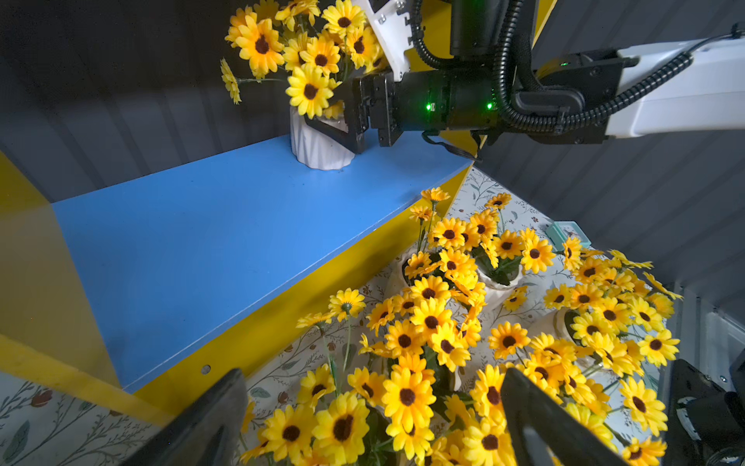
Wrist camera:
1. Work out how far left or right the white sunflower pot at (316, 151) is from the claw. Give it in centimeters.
7.0 cm left.
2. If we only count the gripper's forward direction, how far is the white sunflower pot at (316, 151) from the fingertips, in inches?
Roughly 10.8 in.
